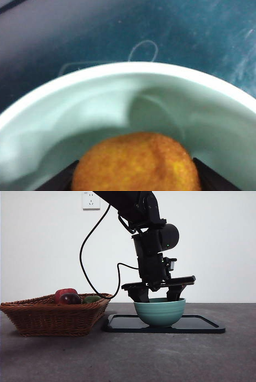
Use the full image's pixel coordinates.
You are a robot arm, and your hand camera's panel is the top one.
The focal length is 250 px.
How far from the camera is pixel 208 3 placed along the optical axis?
0.452ft

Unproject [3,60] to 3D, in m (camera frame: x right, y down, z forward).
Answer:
(-0.064, -0.018, 0.133)

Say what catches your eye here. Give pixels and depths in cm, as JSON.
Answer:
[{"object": "orange-brown fruit", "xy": [135, 188], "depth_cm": 8.7}, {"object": "mint-green bowl", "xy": [94, 101], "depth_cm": 11.8}]

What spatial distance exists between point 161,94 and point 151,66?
0.129 feet

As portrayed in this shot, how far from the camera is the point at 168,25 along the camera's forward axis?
137 millimetres

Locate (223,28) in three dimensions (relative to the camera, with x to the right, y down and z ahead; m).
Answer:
(0.053, -0.037, 0.139)

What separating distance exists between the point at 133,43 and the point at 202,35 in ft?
0.126

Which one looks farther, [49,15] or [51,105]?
[49,15]

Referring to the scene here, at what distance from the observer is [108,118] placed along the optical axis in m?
0.129

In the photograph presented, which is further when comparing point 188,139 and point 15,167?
point 188,139

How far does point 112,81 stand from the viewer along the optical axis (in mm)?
101

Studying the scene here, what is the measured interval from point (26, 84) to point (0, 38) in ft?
0.085

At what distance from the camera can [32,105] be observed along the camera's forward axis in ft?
0.270

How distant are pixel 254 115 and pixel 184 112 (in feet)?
0.130

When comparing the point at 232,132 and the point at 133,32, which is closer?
the point at 232,132

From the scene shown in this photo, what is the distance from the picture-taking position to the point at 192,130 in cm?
12.5

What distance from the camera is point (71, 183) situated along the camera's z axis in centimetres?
10.0

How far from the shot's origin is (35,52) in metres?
0.134
